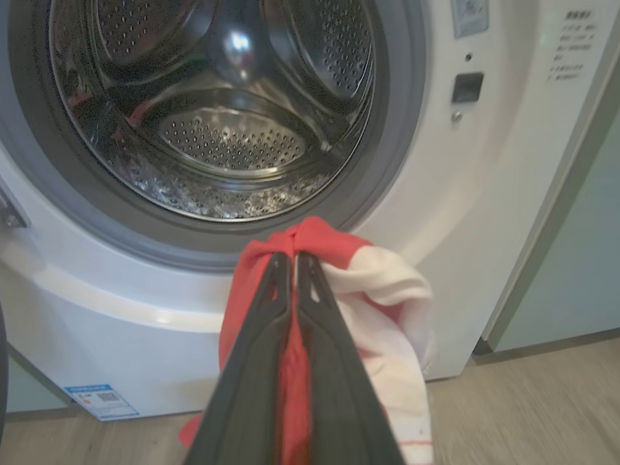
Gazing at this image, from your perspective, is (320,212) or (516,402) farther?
(516,402)

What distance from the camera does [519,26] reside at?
0.213 metres

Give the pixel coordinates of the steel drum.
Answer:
(228, 130)

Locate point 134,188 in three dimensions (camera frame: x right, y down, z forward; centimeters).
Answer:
(-19.9, -5.0, 35.4)

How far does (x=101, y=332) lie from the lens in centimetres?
36.6

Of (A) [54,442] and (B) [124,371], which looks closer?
(B) [124,371]

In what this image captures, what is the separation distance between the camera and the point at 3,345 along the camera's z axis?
0.273 m

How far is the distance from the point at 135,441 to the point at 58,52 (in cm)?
56.7

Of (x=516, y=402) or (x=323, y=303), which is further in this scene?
(x=516, y=402)

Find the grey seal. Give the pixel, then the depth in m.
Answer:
[396, 161], 0.284 m

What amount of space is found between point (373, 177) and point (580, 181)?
8.19 inches

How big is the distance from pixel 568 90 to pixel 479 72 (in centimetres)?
7.0

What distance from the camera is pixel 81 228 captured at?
0.960 feet

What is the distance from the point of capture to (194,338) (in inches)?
15.30

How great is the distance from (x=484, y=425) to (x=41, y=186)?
0.650 metres

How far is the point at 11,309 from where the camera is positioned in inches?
12.89

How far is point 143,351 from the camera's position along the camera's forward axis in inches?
15.59

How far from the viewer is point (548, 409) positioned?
1.670ft

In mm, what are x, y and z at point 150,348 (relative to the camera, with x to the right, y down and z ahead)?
(-198, 144, 394)
